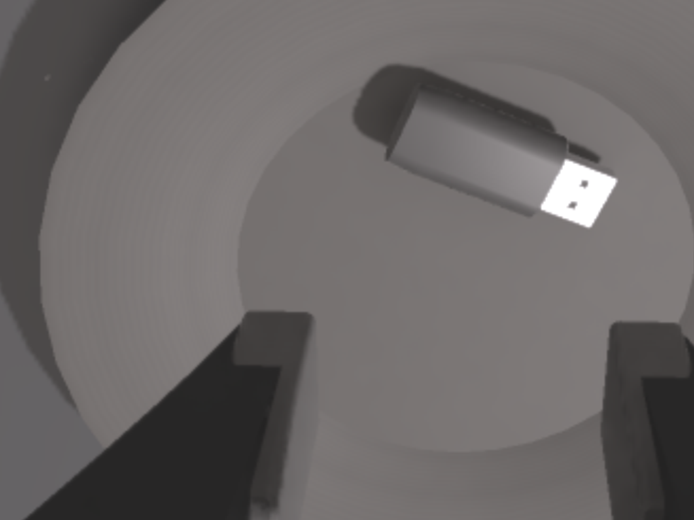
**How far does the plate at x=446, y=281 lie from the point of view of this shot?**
The plate at x=446, y=281 sits about 27.1 cm away.

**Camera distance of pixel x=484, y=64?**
Estimated at 24.4 cm.

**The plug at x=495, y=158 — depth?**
It's roughly 24.4 cm from the lens.

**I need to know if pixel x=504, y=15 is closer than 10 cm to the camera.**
No

